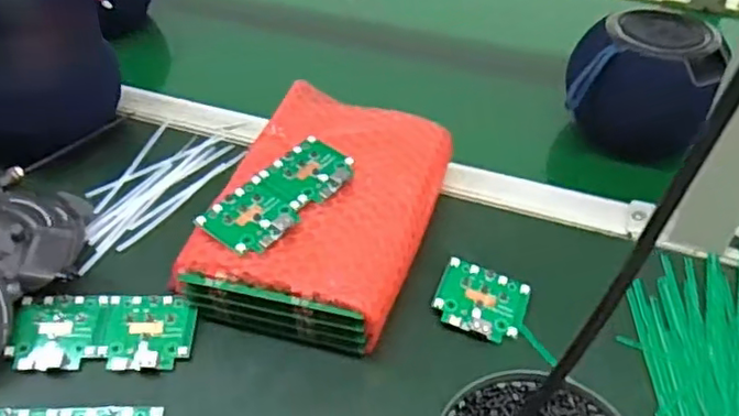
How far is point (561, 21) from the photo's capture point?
0.742m

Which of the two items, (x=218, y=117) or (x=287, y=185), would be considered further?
(x=218, y=117)

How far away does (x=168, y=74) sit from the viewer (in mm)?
820

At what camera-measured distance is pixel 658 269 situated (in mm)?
495

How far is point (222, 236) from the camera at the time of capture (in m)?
0.446

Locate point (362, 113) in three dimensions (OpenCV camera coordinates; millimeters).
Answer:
(-6, -75, 547)

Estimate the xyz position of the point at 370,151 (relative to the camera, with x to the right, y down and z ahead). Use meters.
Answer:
(0.000, -0.043, 0.515)

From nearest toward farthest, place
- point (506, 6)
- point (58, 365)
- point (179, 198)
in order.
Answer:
point (58, 365) < point (179, 198) < point (506, 6)

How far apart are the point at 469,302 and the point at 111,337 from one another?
23.6cm

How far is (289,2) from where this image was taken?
838 mm

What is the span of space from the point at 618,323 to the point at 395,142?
20.6 cm

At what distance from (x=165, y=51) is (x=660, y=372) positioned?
64.4 centimetres

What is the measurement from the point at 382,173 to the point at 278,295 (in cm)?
12.6

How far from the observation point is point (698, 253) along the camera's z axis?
505 mm

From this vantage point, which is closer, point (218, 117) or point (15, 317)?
point (15, 317)

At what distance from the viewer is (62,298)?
45.8 cm

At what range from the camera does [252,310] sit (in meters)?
0.444

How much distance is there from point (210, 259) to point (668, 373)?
298mm

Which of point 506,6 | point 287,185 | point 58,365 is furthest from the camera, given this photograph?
point 506,6

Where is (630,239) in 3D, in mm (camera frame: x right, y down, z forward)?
(198, 24, 517)

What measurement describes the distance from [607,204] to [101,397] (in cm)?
39.6

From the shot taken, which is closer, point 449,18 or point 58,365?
point 58,365

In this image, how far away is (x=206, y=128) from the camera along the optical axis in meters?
0.622
